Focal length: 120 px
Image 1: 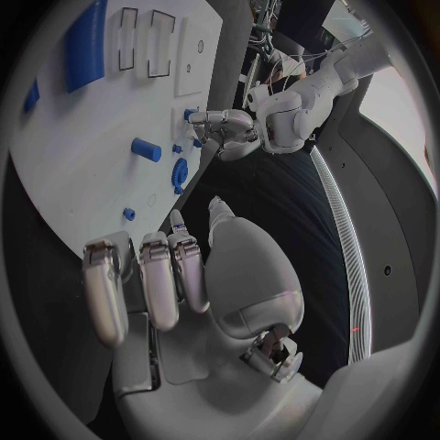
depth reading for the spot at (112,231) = 12.7 cm
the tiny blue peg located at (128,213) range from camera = 13.9 cm
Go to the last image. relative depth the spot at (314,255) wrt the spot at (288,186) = -38.4 cm
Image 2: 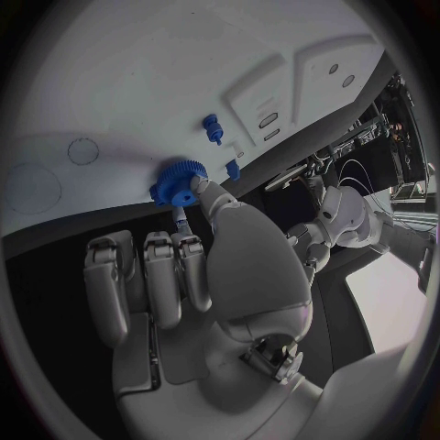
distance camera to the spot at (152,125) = 7.1 cm
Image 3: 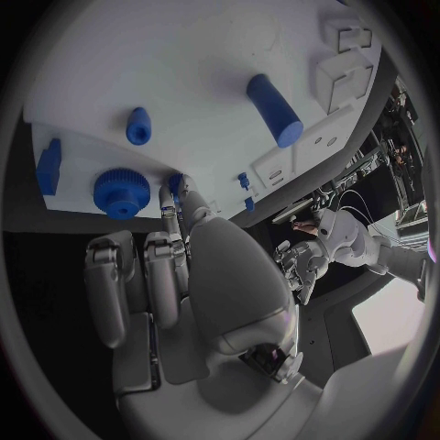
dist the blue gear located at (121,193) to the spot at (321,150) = 31.2 cm
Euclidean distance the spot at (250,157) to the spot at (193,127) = 9.1 cm
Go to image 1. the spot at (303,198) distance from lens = 118.6 cm
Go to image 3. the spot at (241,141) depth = 11.2 cm
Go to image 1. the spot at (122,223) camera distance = 14.4 cm
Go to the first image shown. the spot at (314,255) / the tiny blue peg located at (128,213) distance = 118.3 cm
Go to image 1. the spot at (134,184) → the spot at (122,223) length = 4.7 cm
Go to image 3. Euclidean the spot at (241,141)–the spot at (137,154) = 9.7 cm
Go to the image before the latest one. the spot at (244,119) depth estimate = 10.0 cm
